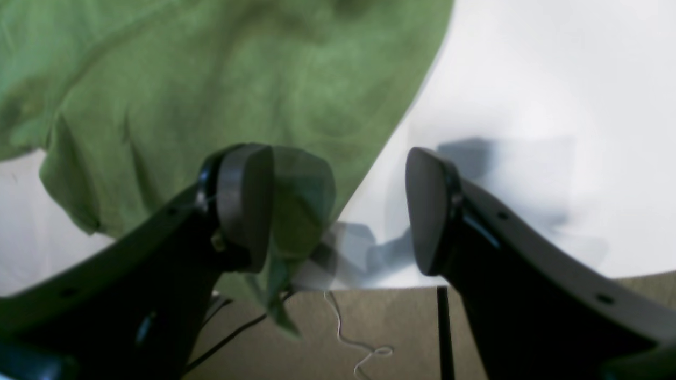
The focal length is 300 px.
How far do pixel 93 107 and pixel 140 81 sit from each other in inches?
1.37

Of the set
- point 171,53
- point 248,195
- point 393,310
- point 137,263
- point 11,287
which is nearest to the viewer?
point 137,263

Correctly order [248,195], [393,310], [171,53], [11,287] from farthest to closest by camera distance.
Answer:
[393,310], [11,287], [171,53], [248,195]

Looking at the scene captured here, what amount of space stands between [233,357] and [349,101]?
58.17 inches

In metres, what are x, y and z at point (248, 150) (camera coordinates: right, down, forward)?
(-0.028, -0.012, 0.091)

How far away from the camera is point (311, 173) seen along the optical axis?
12.7 cm

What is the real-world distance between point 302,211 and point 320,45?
6.9cm

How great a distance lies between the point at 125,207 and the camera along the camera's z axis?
0.525 feet

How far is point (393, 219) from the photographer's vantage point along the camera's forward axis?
0.126 meters

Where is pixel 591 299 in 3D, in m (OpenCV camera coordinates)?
(0.043, 0.019, 0.050)

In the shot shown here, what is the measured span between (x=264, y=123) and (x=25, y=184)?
19.6 cm

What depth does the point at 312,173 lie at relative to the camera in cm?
12.7

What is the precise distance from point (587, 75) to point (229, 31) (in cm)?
12.5

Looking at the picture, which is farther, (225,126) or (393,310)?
(393,310)

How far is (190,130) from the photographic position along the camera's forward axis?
138 mm

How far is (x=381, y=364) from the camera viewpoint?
1033mm

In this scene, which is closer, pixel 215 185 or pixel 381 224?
pixel 215 185

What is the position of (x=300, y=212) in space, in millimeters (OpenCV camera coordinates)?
(-17, 10, 135)

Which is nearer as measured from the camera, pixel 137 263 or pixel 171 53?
pixel 137 263

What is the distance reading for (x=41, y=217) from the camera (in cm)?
20.5

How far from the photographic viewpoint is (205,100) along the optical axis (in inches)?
5.13

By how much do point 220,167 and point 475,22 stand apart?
3.59 inches

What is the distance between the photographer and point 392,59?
0.104m
